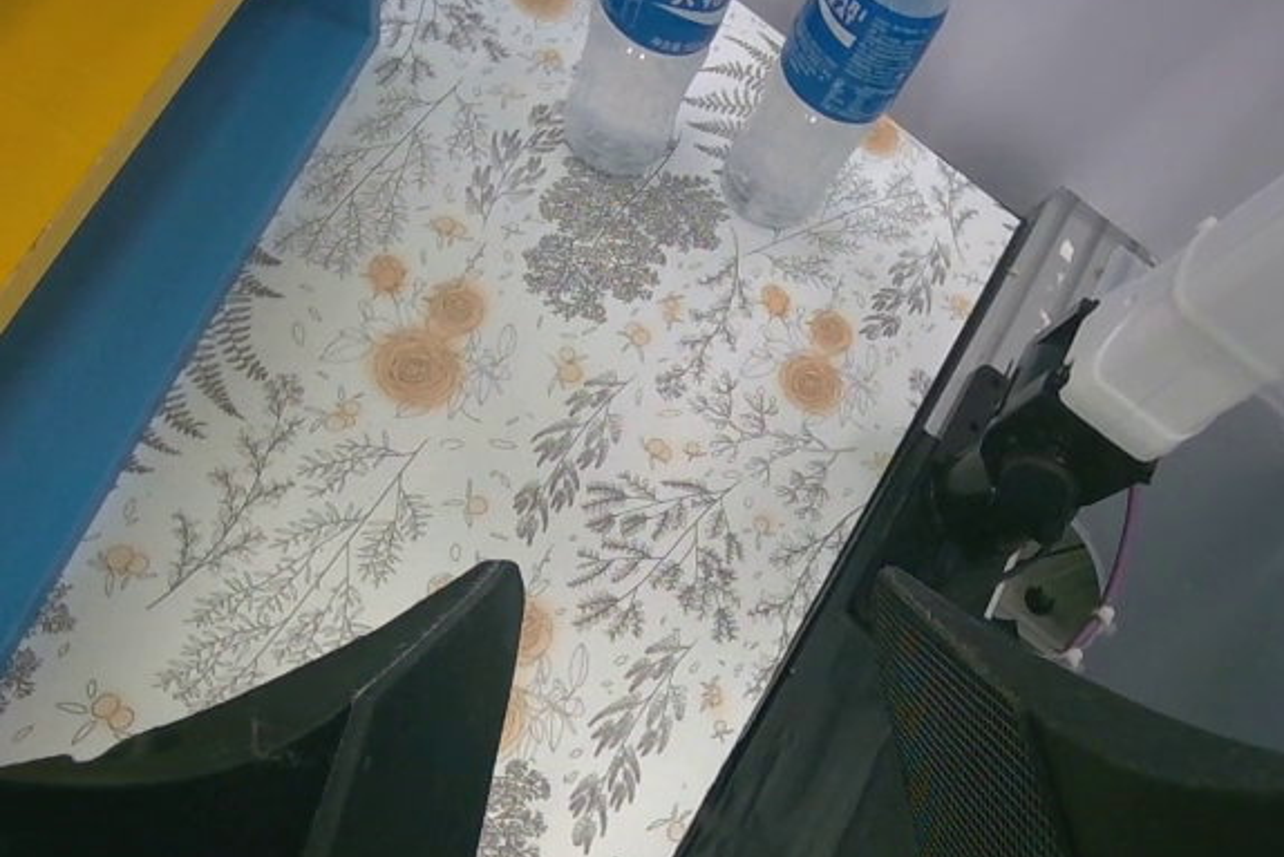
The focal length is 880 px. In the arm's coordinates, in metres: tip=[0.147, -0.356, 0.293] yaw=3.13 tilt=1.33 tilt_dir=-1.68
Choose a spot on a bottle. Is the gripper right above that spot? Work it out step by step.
Bottle: pixel (873, 16)
Where the gripper would land: (477, 763)
Offset right in the picture: about 0.125 m
Offset up in the picture: about 0.321 m
Picture right, in the arm's axes = (cos(yaw), sin(yaw)) = (cos(3.13), sin(3.13)) = (-1.000, 0.012)
Picture up, in the arm's axes = (-sin(yaw), cos(yaw)) = (-0.012, -1.000)
Move = offset right * picture right + offset up * picture up = 0.125 * (-1.000, 0.012) + 0.321 * (-0.012, -1.000) = (-0.129, -0.320) m
Target = tip + move = (0.147, -0.356) + (-0.129, -0.320) = (0.018, -0.676) m
Distance to move = sqrt((-0.129)^2 + (-0.320)^2) = 0.345 m
Lined up (within 0.02 m)? 0.345 >= 0.02, so no
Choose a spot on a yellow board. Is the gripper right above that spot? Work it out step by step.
Yellow board: pixel (112, 16)
Where the gripper would land: (477, 763)
Offset right in the picture: about -0.166 m
Offset up in the picture: about 0.217 m
Picture right, in the arm's axes = (cos(yaw), sin(yaw)) = (cos(3.13), sin(3.13)) = (-1.000, 0.012)
Picture up, in the arm's axes = (-sin(yaw), cos(yaw)) = (-0.012, -1.000)
Move = offset right * picture right + offset up * picture up = -0.166 * (-1.000, 0.012) + 0.217 * (-0.012, -1.000) = (0.163, -0.219) m
Target = tip + move = (0.147, -0.356) + (0.163, -0.219) = (0.310, -0.575) m
Distance to move = sqrt(0.163^2 + (-0.219)^2) = 0.273 m
Lined up (within 0.02 m)? 0.273 >= 0.02, so no
